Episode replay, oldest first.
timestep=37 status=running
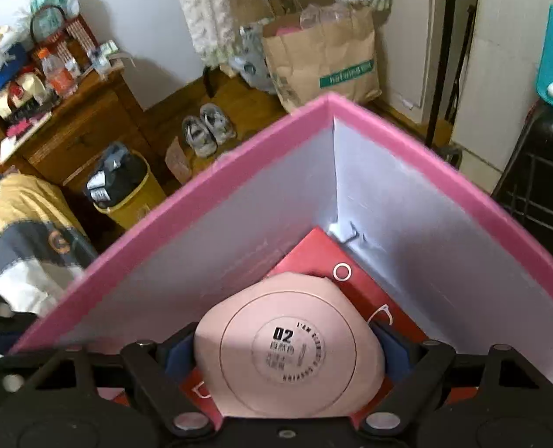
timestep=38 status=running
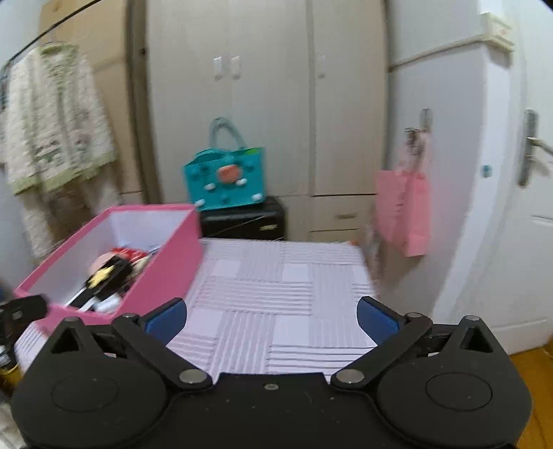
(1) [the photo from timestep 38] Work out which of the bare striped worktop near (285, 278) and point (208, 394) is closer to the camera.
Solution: point (208, 394)
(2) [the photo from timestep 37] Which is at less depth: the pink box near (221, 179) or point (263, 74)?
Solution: the pink box near (221, 179)
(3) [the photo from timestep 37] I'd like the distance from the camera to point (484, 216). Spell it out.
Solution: nine centimetres
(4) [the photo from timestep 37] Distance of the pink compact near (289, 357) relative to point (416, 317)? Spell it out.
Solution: nine centimetres
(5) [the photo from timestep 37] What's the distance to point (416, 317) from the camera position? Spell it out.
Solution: sixteen centimetres
